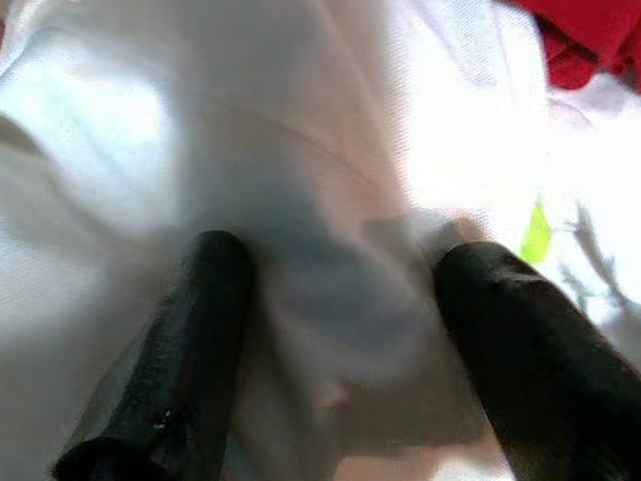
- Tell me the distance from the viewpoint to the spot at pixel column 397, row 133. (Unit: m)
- 0.096 meters.
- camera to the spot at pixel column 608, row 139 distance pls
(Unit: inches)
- 5.0 inches.
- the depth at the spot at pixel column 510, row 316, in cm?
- 7.3 centimeters.
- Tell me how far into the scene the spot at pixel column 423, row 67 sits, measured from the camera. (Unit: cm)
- 9.7 centimeters.
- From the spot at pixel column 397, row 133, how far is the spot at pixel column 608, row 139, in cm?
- 7.0 centimeters.
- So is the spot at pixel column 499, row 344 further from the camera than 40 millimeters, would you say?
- Yes.
